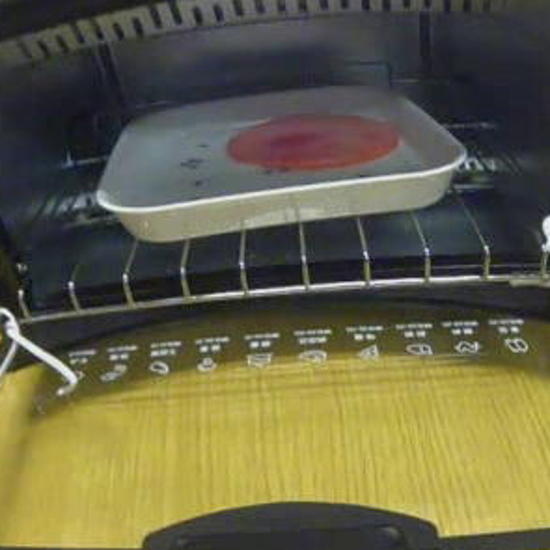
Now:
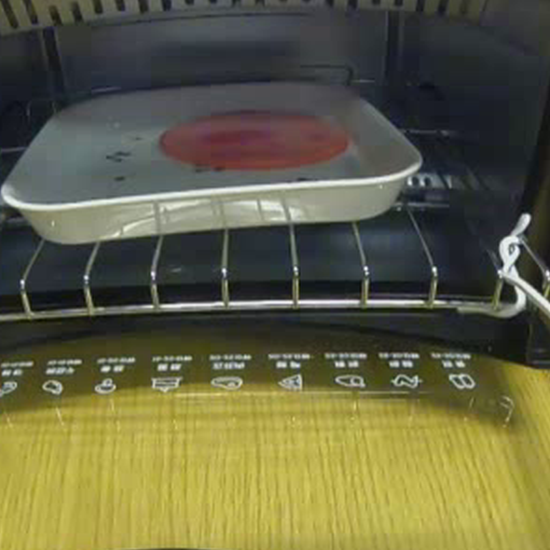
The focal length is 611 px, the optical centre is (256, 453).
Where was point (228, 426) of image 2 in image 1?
[312, 393]
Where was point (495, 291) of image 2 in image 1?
[541, 262]
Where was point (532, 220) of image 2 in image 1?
out of view
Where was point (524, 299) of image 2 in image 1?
out of view
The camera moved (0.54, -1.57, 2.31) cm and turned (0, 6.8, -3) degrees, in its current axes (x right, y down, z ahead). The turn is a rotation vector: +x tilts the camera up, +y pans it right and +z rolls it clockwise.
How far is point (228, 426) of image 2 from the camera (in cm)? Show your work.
In image 1: (312, 393)
Lens distortion: too large to triangulate
Estimated depth ≈ 22.4 cm
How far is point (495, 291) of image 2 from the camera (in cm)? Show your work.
In image 1: (541, 262)
Lens distortion: too large to triangulate
Estimated depth ≈ 19.6 cm
